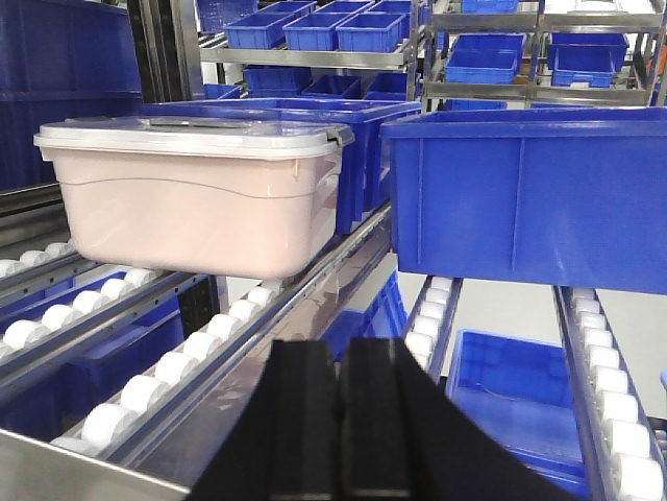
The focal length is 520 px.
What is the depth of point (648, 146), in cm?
47.6
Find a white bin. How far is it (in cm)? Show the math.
Position in the image: (200, 195)
Edge pixels: (62, 191), (335, 202)
Span in pixels = sqrt((335 - 62)**2 + (202 - 191)**2) = 273 px
True span ~ 28.5 cm
Distance = focal length * true span / span in pixels = 520 * 28.5 / 273 = 54.3 cm
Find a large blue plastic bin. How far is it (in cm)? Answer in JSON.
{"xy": [519, 195], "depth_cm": 52.7}
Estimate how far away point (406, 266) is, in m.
0.59
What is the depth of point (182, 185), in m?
0.50
